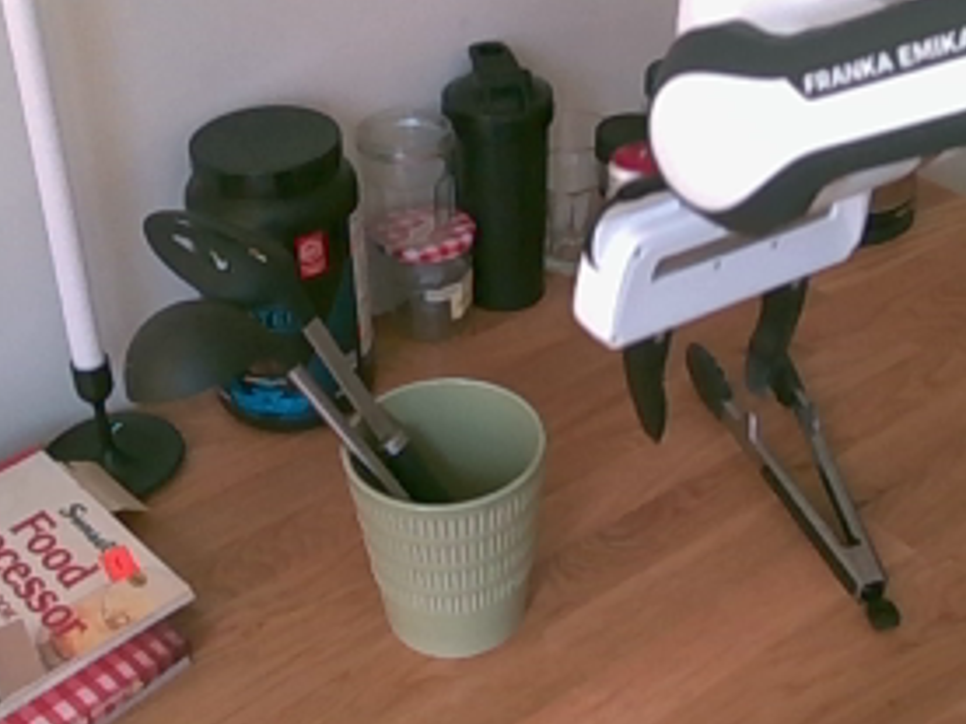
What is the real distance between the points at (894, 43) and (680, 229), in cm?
24.5
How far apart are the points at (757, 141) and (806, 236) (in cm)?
24.9
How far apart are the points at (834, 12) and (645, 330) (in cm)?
22.8
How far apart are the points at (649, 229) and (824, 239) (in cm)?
14.3
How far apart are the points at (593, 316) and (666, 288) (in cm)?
4.5
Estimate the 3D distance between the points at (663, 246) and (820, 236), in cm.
12.7
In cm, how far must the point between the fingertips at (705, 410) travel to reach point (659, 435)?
4.7
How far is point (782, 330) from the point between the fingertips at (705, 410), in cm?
7.2
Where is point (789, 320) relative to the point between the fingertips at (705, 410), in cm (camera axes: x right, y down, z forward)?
5.1, -5.9, -1.7
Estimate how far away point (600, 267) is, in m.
0.77
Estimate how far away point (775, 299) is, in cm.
86.6
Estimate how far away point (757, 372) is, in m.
0.90
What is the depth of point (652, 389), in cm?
83.6
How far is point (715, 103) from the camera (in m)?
0.61
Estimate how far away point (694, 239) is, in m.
0.78
